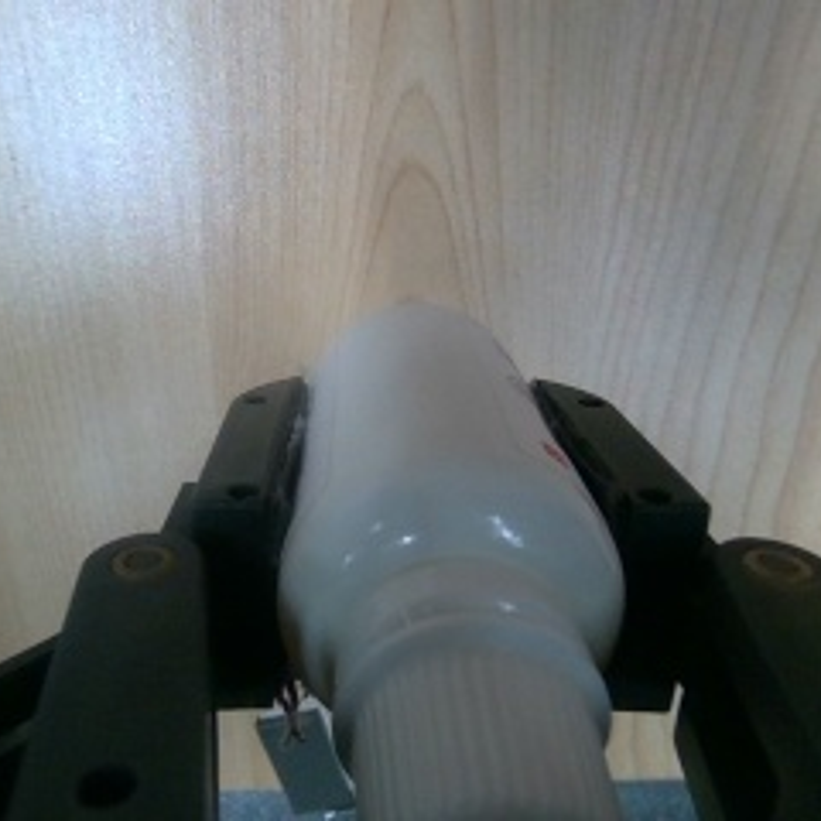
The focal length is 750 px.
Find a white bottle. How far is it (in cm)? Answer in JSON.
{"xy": [449, 562], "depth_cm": 6.6}
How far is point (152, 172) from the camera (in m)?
0.16
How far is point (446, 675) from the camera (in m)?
0.06
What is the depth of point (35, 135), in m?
0.15
